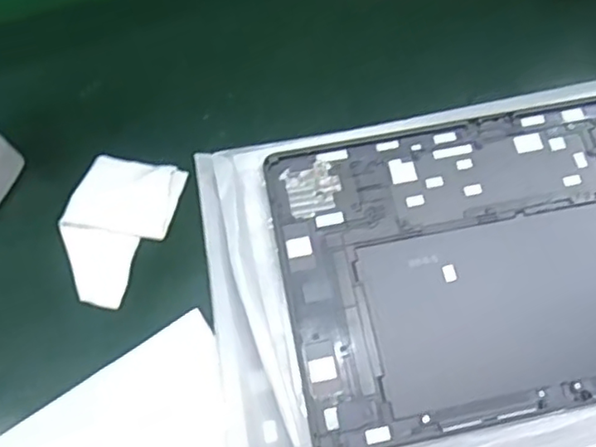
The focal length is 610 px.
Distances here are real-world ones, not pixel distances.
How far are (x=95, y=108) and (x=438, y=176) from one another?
222mm

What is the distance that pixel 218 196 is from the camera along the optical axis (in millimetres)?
354

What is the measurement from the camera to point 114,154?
378mm

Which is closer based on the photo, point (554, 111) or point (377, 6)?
point (554, 111)

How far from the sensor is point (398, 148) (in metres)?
0.364

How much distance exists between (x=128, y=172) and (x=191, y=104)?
6.1cm

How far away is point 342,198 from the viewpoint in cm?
35.3

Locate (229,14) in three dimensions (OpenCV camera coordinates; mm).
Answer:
(-47, -146, 420)

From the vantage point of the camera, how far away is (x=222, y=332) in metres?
0.334

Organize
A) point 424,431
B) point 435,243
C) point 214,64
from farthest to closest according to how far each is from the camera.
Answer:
point 214,64 → point 435,243 → point 424,431

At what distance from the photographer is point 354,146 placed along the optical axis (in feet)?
1.193

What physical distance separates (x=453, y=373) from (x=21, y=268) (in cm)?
24.5

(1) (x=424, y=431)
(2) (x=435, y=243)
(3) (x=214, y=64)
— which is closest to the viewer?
(1) (x=424, y=431)

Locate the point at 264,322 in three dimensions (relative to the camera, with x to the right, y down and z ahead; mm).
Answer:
(-17, 51, 329)

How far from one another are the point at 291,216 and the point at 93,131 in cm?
14.3

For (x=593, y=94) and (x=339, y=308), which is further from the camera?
(x=593, y=94)

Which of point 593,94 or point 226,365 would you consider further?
point 593,94

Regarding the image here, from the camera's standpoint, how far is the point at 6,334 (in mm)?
342

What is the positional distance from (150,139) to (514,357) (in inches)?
9.73

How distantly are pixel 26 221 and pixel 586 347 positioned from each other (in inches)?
12.67

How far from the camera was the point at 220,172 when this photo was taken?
0.354 meters

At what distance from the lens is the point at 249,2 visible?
0.422m

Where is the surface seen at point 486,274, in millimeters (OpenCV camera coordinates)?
(104, 28, 337)
